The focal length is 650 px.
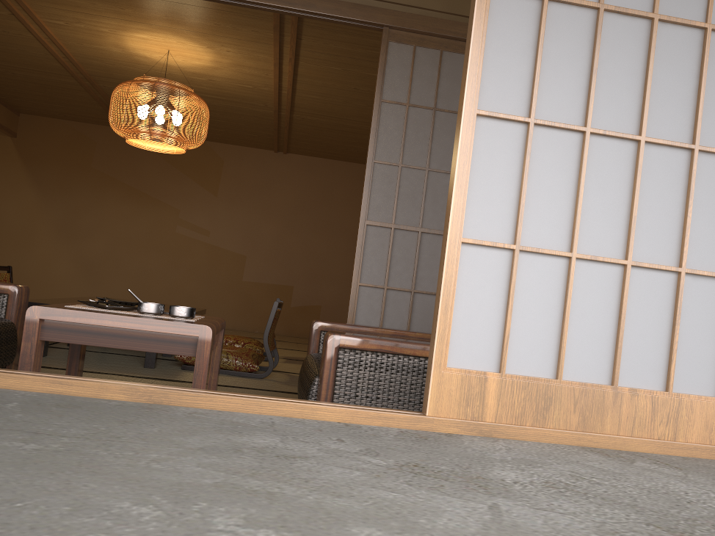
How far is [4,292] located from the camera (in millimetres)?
2477

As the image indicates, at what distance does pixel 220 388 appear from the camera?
3.90m

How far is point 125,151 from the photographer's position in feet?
28.6

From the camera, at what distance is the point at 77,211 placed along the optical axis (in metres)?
8.61

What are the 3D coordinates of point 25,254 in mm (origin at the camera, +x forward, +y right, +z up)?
(8514, -4349, 177)

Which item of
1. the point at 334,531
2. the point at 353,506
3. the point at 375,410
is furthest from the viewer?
the point at 375,410

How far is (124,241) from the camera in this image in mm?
8673

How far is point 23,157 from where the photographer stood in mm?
8544

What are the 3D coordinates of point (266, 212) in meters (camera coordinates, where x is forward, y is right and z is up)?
(8.92, -1.24, 0.76)

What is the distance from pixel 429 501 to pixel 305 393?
119 centimetres

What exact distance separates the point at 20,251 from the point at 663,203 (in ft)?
25.9

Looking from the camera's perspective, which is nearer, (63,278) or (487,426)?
(487,426)

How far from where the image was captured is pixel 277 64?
17.8 feet

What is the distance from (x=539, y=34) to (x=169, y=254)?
7.85 meters

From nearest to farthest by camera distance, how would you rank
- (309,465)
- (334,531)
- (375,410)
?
(334,531) → (309,465) → (375,410)

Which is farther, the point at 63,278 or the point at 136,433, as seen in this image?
the point at 63,278

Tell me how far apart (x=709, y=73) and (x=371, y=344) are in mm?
2836

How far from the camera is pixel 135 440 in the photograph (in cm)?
102

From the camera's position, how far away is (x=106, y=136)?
869cm

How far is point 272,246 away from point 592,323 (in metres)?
6.15

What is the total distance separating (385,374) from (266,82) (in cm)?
467

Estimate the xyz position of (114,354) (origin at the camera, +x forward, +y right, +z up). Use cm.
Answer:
(483, -181, -64)
